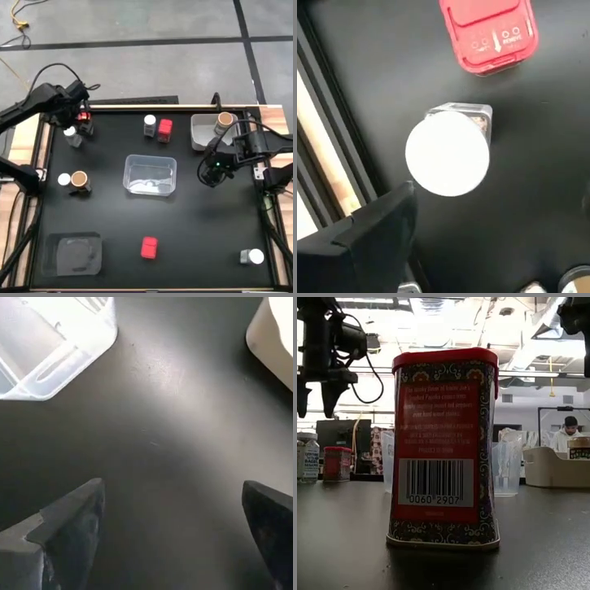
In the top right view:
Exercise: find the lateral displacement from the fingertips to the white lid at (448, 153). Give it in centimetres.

2.5 centimetres left.

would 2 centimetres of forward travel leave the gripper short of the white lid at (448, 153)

Yes.

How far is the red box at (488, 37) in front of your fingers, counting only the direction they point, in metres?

0.078 metres.

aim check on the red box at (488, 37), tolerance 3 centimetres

No.

